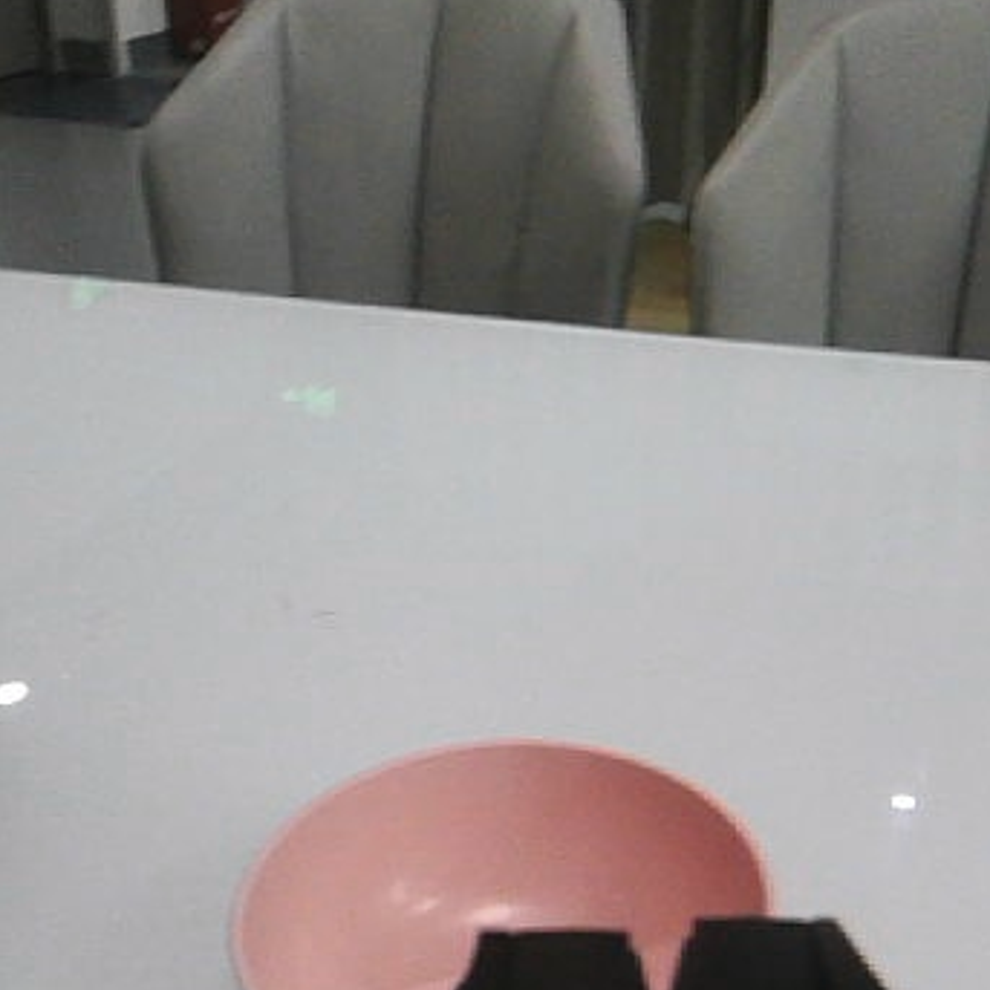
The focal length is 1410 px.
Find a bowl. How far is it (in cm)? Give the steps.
Position in the image: (368, 901)
Opposite edges: (241, 974), (740, 826)
Size in the image = sqrt((740 - 241)^2 + (974 - 826)^2) = 520 px
Real size ≈ 13.0 cm
Depth = focal length * real size / size in the image = 1410 * 13.0 / 520 = 35.2 cm
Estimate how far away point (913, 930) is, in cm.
42.7
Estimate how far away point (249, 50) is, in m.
1.249
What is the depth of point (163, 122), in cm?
123.5
